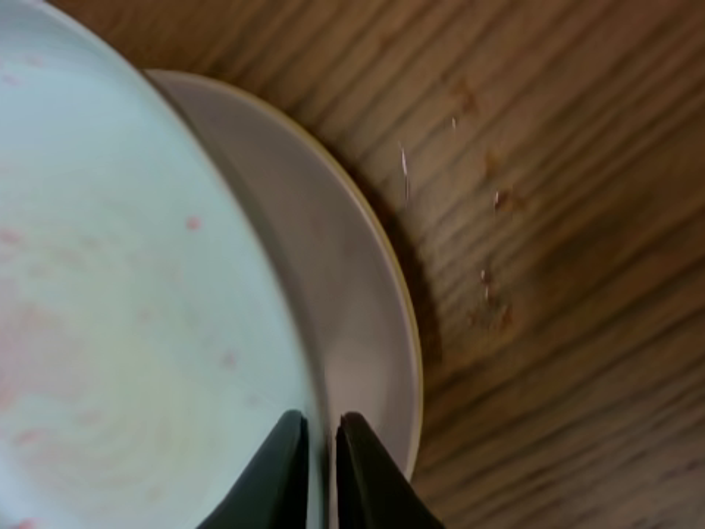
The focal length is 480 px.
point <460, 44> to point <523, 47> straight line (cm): 1.7
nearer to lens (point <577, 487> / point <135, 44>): point <577, 487>
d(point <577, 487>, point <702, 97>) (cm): 11.0
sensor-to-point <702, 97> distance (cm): 12.6
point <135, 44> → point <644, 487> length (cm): 21.5
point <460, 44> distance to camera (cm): 14.0
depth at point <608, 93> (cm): 13.1
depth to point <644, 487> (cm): 13.7
